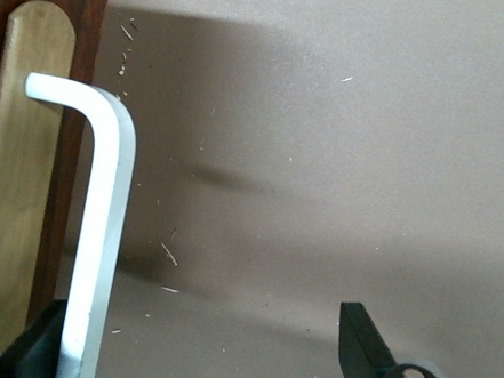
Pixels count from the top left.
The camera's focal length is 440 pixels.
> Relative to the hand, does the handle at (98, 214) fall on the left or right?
Left
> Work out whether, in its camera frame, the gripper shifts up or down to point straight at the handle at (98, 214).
Up
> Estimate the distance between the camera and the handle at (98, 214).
Roughly 12.3 cm
